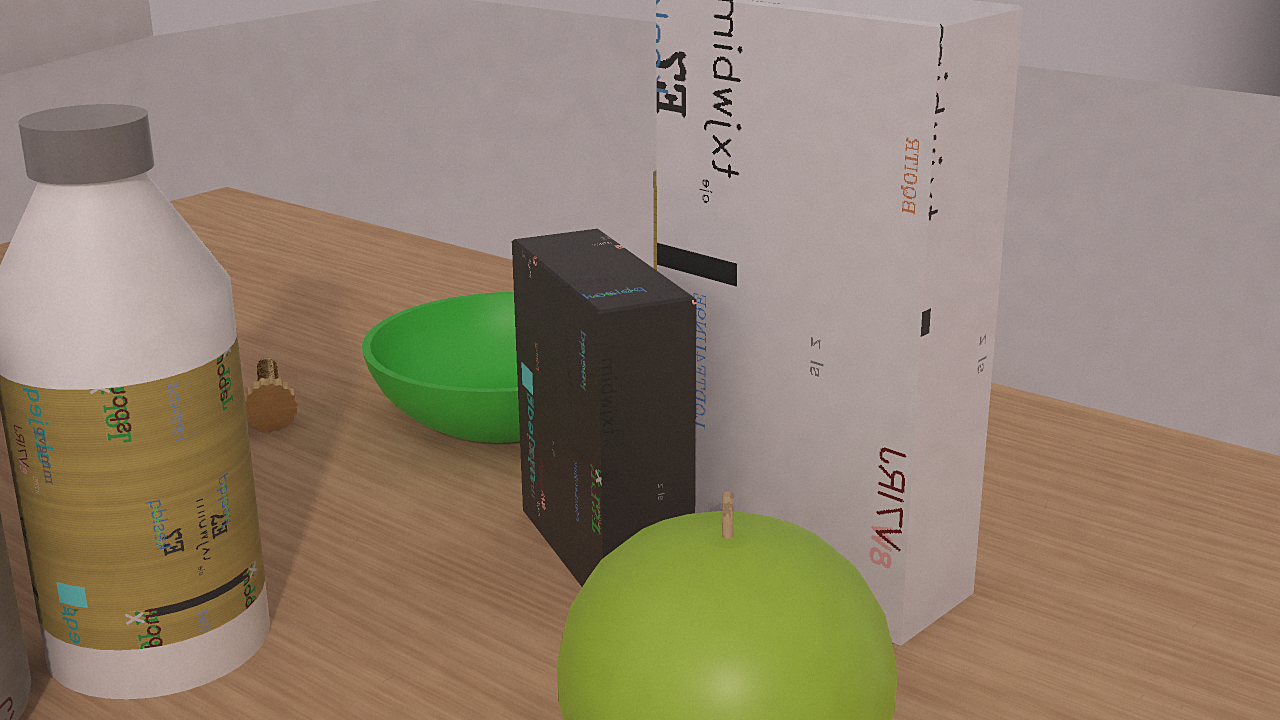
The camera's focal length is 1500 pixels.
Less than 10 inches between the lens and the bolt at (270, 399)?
Nope
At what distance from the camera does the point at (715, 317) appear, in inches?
~16.8 inches
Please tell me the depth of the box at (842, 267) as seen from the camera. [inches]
~15.4 inches
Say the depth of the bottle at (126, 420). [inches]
~14.4 inches
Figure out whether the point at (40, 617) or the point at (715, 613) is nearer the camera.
The point at (715, 613)
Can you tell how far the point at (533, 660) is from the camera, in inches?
~16.1 inches
